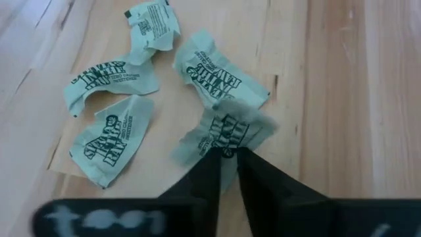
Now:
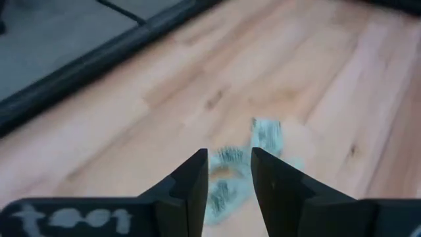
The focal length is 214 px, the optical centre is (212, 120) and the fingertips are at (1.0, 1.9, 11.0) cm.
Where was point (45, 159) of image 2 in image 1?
out of view
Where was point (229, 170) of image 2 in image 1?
[111, 97]
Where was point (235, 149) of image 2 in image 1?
[110, 61]
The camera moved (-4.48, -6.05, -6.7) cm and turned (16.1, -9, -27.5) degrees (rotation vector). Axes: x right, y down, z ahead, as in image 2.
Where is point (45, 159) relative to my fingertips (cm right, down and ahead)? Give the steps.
Match in image 1: out of view, so can't triangulate
Depth by eye ≈ 21.9 cm
Right of the camera ≈ -17.4 cm
Down from the camera ≈ 4.1 cm
Offset = (right, down, depth) - fingertips = (-17.4, 4.1, 21.9) - (1.0, 1.9, 11.0) = (-18.4, 2.2, 10.9) cm
Is that point where the fingertips would close? no
